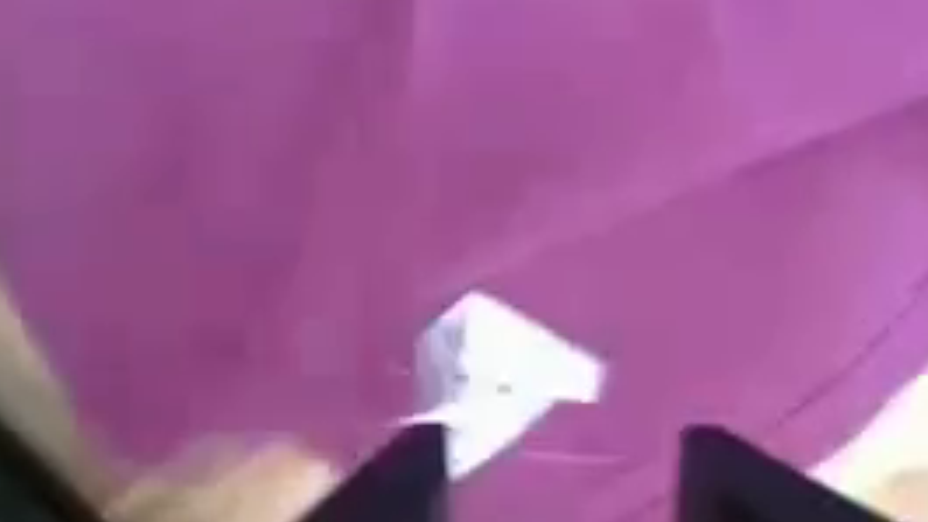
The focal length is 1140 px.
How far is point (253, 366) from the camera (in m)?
0.20
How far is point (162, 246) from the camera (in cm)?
18.9
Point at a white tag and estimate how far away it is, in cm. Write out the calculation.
Location: (499, 362)
Endpoints: (441, 317), (532, 428)
Span in the image = √((532 − 441)² + (428 − 317)²) = 144 px
Real span ≈ 2.7 cm
Distance = focal length × real span / span in the image = 1140 × 2.7 / 144 = 21.4 cm
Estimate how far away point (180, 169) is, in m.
0.19
